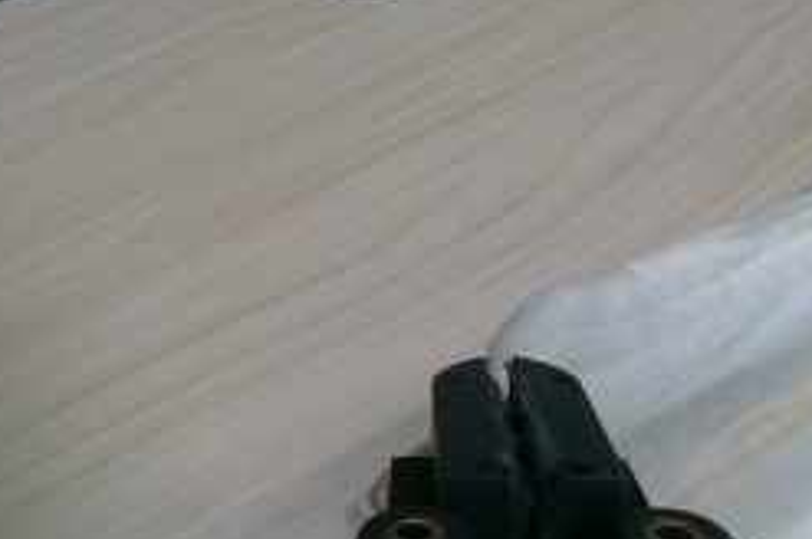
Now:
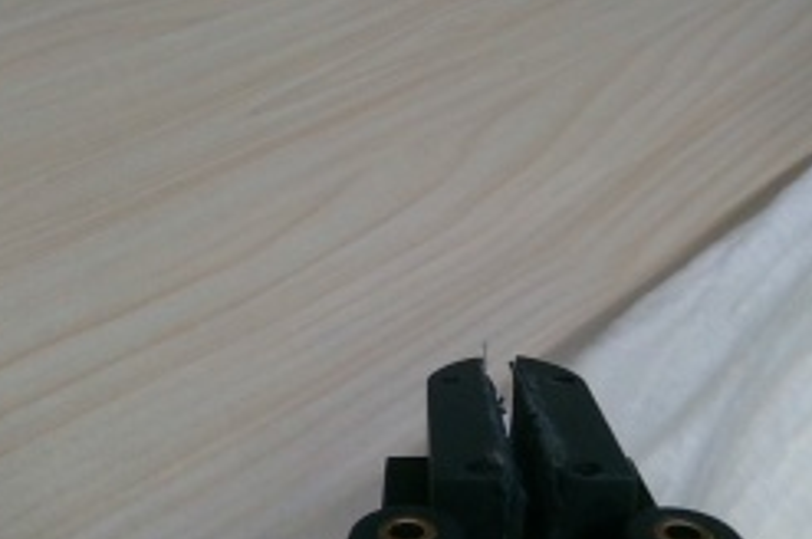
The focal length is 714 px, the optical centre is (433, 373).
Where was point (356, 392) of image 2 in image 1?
hidden
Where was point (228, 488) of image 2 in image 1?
[352, 467]
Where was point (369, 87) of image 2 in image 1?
[484, 87]
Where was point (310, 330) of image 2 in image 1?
[426, 324]
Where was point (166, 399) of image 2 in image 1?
[299, 386]
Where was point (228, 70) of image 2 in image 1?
[353, 76]
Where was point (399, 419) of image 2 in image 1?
hidden
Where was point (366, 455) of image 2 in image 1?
hidden
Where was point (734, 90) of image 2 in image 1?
out of view
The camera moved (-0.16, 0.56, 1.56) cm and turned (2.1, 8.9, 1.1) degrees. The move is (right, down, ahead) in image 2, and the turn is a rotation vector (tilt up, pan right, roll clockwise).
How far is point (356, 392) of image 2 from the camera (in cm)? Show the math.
Match in image 1: hidden, so can't triangulate
Depth by eye ≈ 18.6 cm
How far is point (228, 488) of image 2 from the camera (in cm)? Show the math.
Match in image 1: (352, 467)
Lens distortion: small
Corrected for the turn = (352, 467) rotated by (-2.1, -8.9, -1.1) degrees = (238, 500)
Disparity in y = 500 − 488 = 12 px
Pixels from centre = 500 − 373 = 127 px
Depth = (focal length × move down − pixels from centre × move ahead) / disparity = (714 × 0.56 − 127 × 1.56) / 12 = (399.84 − 198.12) / 12 = 201.72 / 12 = 16.8 cm
